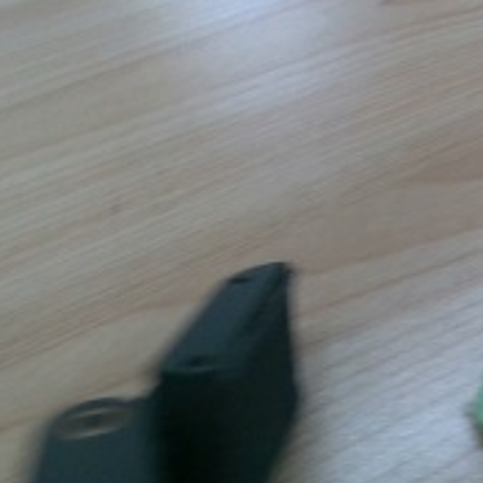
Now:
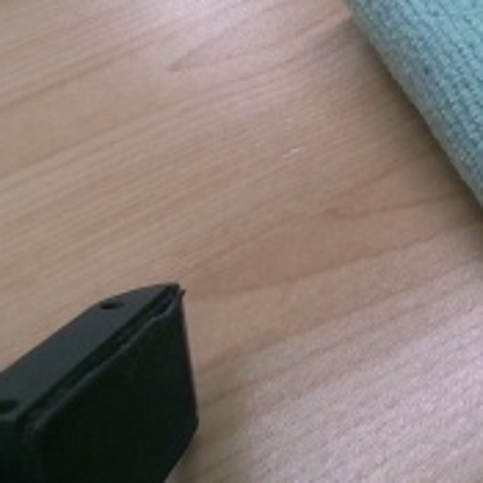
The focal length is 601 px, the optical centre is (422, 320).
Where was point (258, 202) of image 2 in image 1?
[472, 111]
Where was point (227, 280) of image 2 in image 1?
[453, 169]
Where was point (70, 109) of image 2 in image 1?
[299, 28]
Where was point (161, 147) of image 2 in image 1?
[383, 63]
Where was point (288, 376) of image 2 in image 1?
out of view
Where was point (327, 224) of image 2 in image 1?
out of view
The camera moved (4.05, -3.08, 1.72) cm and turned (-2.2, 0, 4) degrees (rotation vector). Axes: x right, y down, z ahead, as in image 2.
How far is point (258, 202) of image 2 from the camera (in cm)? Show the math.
Same point in image 1: (472, 111)
Lens distortion: small
Corrected for the turn = (472, 111) rotated by (2.2, 0, -4) degrees = (457, 82)
Shift in x = 457 - 258 = 199 px
Pixels from centre = 457 - 422 = 35 px
Depth = (focal length * move right - pixels from centre * move ahead) / shift = (601 * 4.05 - 35 * 1.72) / 199 = (2434.05 - 60.2) / 199 = 2373.85 / 199 = 11.9 cm
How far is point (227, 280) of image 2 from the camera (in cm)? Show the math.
Same point in image 1: (453, 169)
Lens distortion: small
Corrected for the turn = (453, 169) rotated by (2.2, 0, -4) degrees = (442, 142)
Shift in x = 442 - 227 = 215 px
Pixels from centre = 442 - 422 = 20 px
Depth = (focal length * move right - pixels from centre * move ahead) / shift = (601 * 4.05 - 20 * 1.72) / 215 = (2434.05 - 34.4) / 215 = 2399.65 / 215 = 11.2 cm
